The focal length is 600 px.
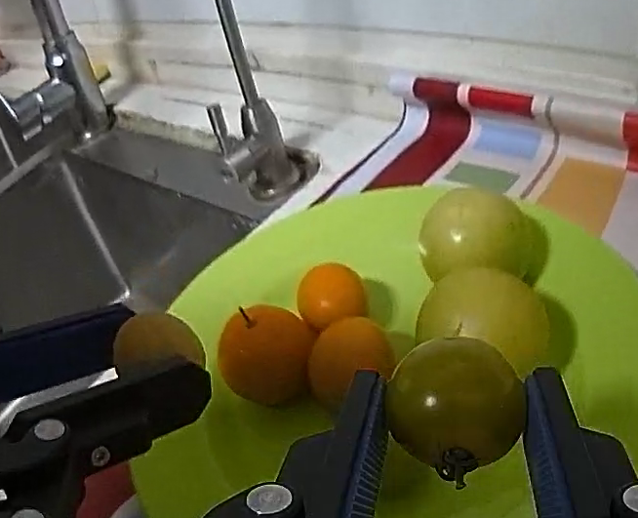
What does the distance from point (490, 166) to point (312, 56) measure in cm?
17.1

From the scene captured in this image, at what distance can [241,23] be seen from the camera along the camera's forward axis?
0.480 meters

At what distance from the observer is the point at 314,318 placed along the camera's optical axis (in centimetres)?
25.0

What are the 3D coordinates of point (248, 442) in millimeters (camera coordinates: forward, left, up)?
(234, 31, -73)

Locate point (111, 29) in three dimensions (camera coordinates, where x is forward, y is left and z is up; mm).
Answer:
(619, 245, 249)

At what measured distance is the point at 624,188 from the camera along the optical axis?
0.978 feet

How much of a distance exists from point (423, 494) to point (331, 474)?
0.126m

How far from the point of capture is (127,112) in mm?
563

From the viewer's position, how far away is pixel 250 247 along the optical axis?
0.306 metres

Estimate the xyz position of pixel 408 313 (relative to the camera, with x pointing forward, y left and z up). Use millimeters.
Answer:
(266, -39, -24)

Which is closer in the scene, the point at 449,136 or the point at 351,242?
the point at 351,242

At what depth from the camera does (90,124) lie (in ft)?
1.851

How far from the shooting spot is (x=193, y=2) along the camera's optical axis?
0.504 metres

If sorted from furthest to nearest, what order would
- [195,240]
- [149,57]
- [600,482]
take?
[149,57]
[195,240]
[600,482]

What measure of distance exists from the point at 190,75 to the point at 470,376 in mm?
501

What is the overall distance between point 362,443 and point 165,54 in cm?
54.0

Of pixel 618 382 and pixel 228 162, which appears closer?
pixel 618 382

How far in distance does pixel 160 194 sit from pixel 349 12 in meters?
0.196

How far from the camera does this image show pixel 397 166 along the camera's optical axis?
366 mm

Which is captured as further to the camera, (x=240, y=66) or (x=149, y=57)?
(x=149, y=57)

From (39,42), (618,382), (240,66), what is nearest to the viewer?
(618,382)

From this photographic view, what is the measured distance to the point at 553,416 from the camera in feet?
0.313

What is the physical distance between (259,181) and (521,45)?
0.192 meters
